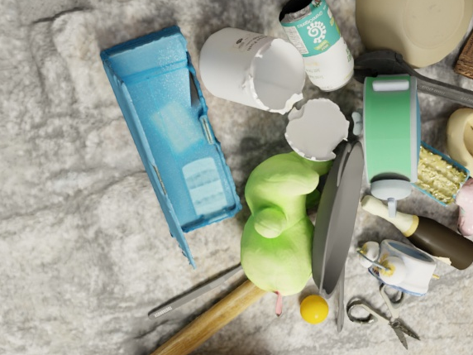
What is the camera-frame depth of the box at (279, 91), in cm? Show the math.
Opposite edges: (206, 39), (347, 137)
True size parallel to the image plane ≈ 18.2 cm
Size in the image = sqrt((347 - 206)^2 + (137 - 39)^2) = 172 px
Focal length ≈ 760 px
Distance from the camera = focal length * true size / size in the image = 760 * 18.2 / 172 = 80.4 cm
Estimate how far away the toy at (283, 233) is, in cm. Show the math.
Opposite edges: (299, 155), (277, 314)
True size parallel to the image plane ≈ 19.3 cm
Size in the image = sqrt((299 - 277)^2 + (314 - 155)^2) = 161 px
Distance from the camera = focal length * true size / size in the image = 760 * 19.3 / 161 = 91.1 cm
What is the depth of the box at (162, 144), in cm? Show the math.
Opposite edges: (120, 44), (194, 266)
True size parallel to the image plane ≈ 25.1 cm
Size in the image = sqrt((194 - 120)^2 + (266 - 44)^2) = 234 px
Distance from the camera = focal length * true size / size in the image = 760 * 25.1 / 234 = 81.5 cm
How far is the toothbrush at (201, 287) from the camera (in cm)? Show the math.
Opposite edges: (148, 318), (242, 267)
True size parallel to the image plane ≈ 13.6 cm
Size in the image = sqrt((242 - 148)^2 + (318 - 267)^2) = 107 px
Distance from the camera = focal length * true size / size in the image = 760 * 13.6 / 107 = 96.6 cm
